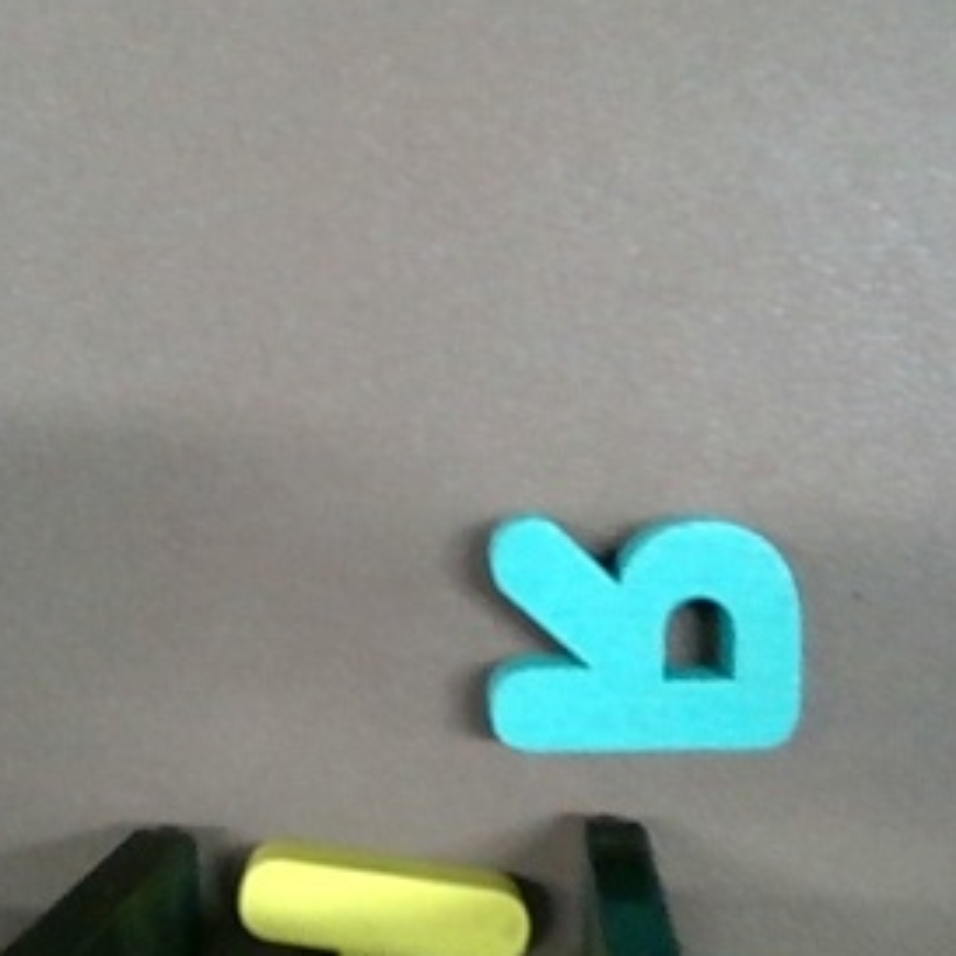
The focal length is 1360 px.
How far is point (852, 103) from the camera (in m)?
0.154
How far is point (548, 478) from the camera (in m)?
0.152
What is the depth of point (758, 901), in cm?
15.5
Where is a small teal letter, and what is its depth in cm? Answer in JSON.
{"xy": [614, 698], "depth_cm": 14.4}
